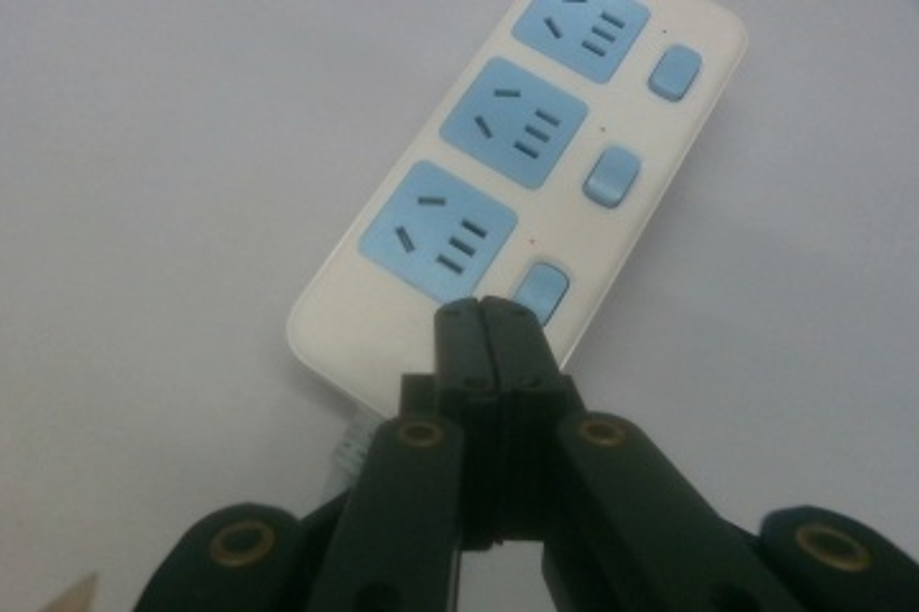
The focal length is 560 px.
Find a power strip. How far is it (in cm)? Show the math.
Location: (527, 179)
Endpoints: (428, 123), (622, 263)
Apparent size = √((622 - 428)² + (263 - 123)²) = 239 px
Actual size ≈ 6.9 cm
Depth = focal length · actual size / apparent size = 560 · 6.9 / 239 = 16.2 cm
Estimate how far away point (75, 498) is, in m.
0.162
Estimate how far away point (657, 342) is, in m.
0.177
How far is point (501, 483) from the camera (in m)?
0.080
